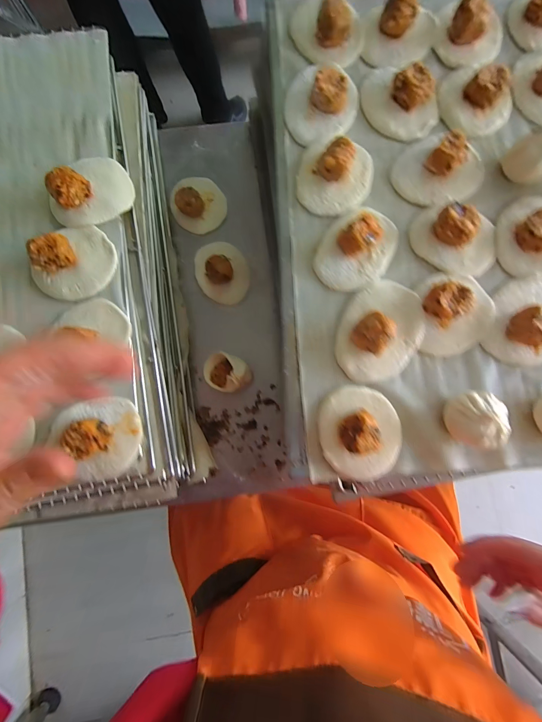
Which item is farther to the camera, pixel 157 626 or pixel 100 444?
pixel 157 626

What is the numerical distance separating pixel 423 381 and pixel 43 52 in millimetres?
644

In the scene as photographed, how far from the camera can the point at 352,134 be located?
1.170 ft

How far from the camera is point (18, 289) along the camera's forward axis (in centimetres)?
35.6

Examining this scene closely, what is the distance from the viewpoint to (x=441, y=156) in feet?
1.08

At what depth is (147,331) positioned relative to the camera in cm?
37.1

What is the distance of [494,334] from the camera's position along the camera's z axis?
1.044ft

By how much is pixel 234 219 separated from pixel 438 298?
351 mm

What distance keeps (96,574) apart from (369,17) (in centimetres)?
184.7

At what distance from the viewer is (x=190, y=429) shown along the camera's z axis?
407 mm

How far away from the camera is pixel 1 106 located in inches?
14.84

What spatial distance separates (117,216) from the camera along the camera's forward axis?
367 mm

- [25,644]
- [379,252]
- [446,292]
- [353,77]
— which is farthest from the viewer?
[25,644]

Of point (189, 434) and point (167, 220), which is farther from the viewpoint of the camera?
point (167, 220)

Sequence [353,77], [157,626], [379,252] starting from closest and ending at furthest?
[379,252] < [353,77] < [157,626]

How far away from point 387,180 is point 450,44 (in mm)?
197

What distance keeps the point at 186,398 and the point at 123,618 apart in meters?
1.46

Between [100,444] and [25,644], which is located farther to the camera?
[25,644]

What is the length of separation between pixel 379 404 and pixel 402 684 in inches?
7.95

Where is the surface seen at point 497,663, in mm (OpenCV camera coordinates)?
(733, 977, 947)

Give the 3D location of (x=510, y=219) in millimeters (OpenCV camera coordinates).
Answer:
(276, -164, 338)

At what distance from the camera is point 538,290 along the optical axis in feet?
1.08

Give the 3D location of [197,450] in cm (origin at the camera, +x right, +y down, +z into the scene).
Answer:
(-10.4, 12.8, 41.8)
